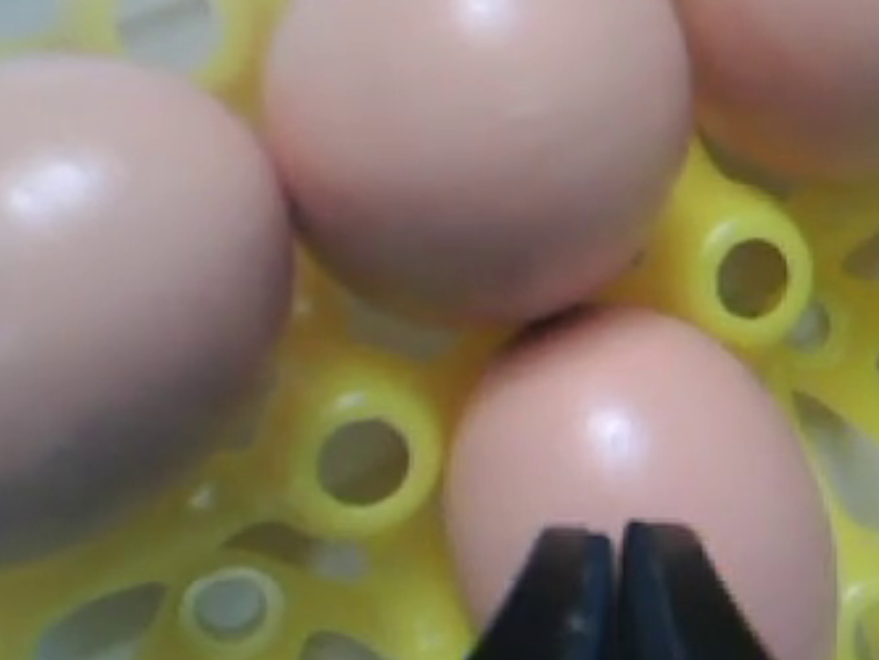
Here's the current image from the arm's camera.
How far left/right, up/down and in/out from the fingertips is the brown oval egg located at (40, 260), in centimetres?

4.5 cm to the left; 3.7 cm up; 0.4 cm back.

